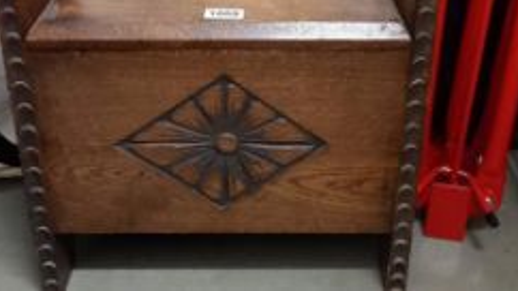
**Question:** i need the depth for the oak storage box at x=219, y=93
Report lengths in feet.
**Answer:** 4.1 ft

